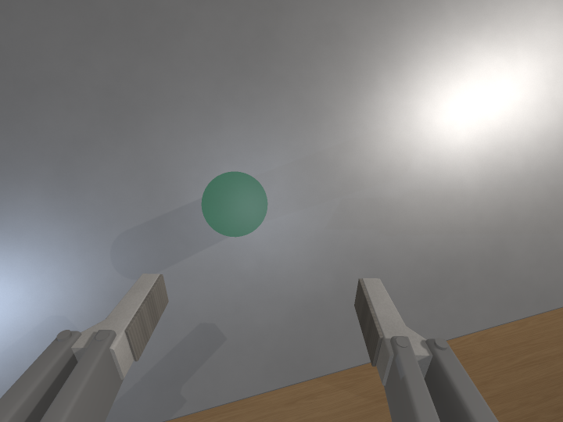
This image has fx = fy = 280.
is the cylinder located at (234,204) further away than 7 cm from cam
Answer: Yes
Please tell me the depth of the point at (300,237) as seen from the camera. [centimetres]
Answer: 23.4
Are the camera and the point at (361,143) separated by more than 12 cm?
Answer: Yes
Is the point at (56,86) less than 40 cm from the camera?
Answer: Yes
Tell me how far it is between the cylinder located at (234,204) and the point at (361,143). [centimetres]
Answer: 13.4
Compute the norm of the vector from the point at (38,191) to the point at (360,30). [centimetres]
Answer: 28.9
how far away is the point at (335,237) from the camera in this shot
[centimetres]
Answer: 23.6
